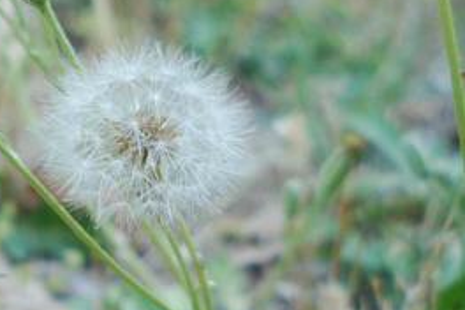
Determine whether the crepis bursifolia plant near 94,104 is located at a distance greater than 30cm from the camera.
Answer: no
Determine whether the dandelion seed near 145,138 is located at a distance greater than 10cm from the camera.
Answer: yes
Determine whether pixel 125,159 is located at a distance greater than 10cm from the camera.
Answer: yes
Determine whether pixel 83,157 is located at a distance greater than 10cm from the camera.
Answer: yes
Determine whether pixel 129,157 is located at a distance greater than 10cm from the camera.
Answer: yes
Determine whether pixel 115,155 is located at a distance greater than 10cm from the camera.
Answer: yes
